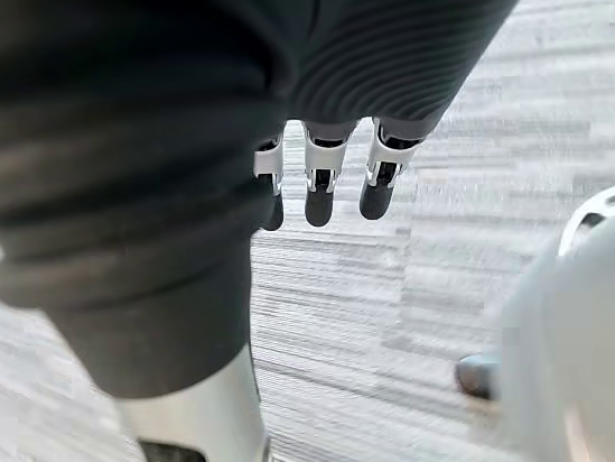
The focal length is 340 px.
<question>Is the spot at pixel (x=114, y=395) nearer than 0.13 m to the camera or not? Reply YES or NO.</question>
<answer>YES</answer>
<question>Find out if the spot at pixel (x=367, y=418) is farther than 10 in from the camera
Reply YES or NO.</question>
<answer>YES</answer>
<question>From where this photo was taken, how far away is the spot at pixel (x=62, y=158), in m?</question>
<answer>The range from the camera to the spot at pixel (x=62, y=158) is 0.045 m.</answer>
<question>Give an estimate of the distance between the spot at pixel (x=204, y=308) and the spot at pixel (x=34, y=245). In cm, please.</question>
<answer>A string stretched from the spot at pixel (x=204, y=308) to the spot at pixel (x=34, y=245) would measure 2.8 cm.</answer>
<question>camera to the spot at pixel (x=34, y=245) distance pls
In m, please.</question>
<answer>In camera coordinates, the spot at pixel (x=34, y=245) has a depth of 0.048 m.</answer>
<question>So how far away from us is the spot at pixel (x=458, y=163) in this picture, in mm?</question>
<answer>Relative to the camera, the spot at pixel (x=458, y=163) sits at a depth of 593 mm.</answer>
